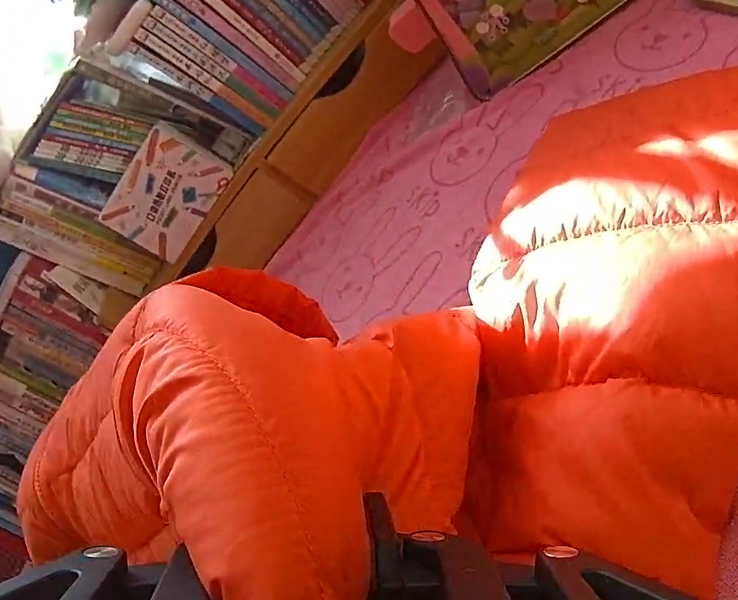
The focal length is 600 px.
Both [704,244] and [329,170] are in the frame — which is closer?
[704,244]

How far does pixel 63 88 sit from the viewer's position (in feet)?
1.896

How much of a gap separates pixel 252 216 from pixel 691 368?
51.3 cm

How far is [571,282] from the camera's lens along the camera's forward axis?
0.695 feet

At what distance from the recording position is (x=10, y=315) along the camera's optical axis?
2.067 feet

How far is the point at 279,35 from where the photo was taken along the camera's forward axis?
0.576 m

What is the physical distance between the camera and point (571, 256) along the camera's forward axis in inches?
8.73

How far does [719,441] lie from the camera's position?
15.5 centimetres

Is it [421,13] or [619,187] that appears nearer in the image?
[619,187]

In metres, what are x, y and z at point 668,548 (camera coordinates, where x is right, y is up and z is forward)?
(0.088, -0.069, 0.149)

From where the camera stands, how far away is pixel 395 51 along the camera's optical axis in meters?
0.565

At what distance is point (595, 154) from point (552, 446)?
0.438 ft

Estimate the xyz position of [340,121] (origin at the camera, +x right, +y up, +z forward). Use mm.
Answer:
(-27, 179, 588)

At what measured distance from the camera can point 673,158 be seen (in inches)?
8.26

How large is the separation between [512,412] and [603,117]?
0.484ft

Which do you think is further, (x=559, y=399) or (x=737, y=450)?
(x=559, y=399)

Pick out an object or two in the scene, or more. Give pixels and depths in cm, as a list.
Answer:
- orange jacket [631, 326]: 17.8 cm

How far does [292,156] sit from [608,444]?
19.33 inches
